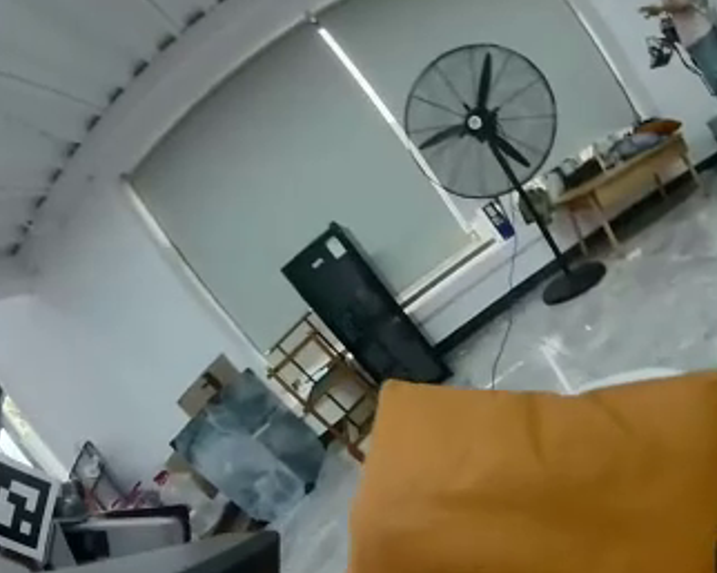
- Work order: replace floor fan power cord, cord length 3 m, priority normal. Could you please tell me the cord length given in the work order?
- 3 m
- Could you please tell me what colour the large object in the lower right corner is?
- Orange
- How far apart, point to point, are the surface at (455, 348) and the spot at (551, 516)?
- Straight line: 2.04 meters.
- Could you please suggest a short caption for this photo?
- Tilted view of a room with a standing fan
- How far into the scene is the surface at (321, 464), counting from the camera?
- 2.16 meters or so.
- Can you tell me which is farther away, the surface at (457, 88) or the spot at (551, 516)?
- Probably the surface at (457, 88).
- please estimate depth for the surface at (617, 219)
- Roughly 2.08 meters from the viewpoint.
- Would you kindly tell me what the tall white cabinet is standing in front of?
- The tall cabinet is actually black, and it stands in front of a large grey blind.
